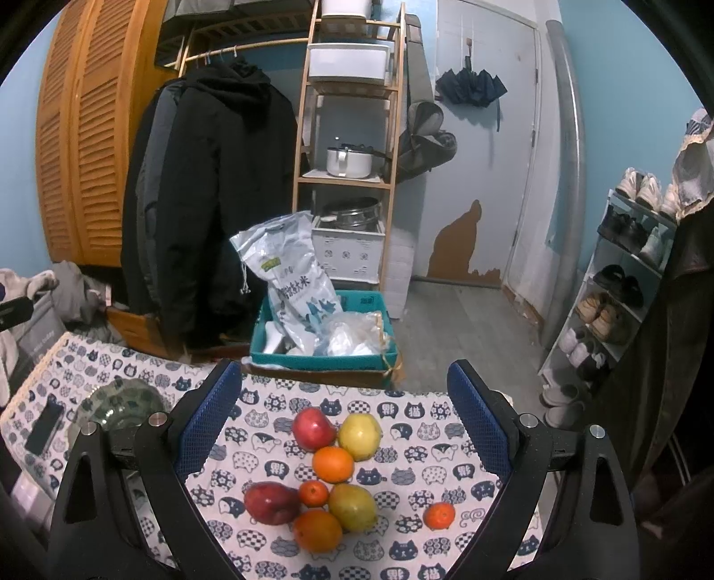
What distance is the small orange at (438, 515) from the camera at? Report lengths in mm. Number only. 269
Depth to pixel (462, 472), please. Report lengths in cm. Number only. 35.7
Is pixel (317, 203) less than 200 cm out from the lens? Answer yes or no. Yes
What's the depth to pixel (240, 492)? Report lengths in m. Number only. 0.311
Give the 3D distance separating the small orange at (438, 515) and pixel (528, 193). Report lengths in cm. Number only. 183.0
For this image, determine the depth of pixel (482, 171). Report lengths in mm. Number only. 1415
